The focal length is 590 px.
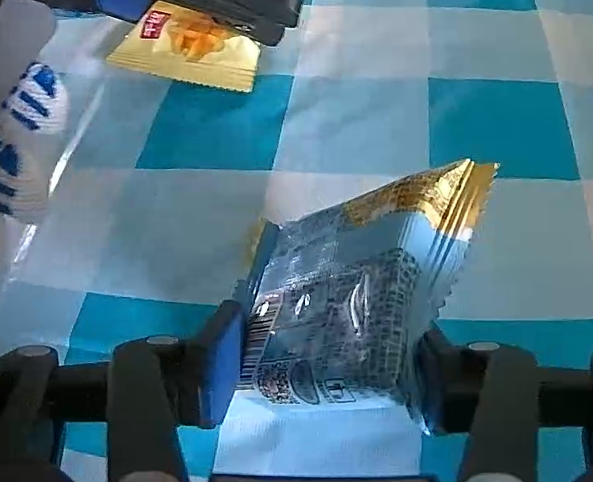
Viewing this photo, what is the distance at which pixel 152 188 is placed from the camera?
22.0 centimetres

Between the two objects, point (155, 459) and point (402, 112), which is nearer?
point (155, 459)

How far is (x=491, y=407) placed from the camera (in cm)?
7.6

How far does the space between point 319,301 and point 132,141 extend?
5.54 inches

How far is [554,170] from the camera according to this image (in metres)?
0.20

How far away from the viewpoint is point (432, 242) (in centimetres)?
11.9

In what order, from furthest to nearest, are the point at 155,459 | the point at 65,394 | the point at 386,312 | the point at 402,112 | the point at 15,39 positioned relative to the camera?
the point at 402,112
the point at 15,39
the point at 386,312
the point at 65,394
the point at 155,459

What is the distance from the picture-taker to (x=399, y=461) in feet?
0.51

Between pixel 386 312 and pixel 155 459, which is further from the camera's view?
pixel 386 312

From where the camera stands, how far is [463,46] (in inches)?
9.69

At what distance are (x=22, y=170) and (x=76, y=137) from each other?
0.320 ft

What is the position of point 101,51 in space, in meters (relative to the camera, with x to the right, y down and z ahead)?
(-0.097, -0.090, 0.273)

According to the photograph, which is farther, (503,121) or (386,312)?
(503,121)

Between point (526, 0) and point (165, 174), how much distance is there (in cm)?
19.1

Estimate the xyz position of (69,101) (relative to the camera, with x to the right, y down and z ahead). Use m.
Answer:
(-0.105, -0.061, 0.256)

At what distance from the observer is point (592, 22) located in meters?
0.25

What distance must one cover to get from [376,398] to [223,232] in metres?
0.10

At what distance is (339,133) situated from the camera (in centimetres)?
22.4

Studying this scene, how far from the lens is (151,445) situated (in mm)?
68

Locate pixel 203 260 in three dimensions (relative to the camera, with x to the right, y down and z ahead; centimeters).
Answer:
(-3.1, 0.7, 19.9)

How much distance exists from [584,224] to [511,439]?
0.464ft

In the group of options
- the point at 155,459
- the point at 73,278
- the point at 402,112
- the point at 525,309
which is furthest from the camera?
the point at 402,112

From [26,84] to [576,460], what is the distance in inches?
7.15
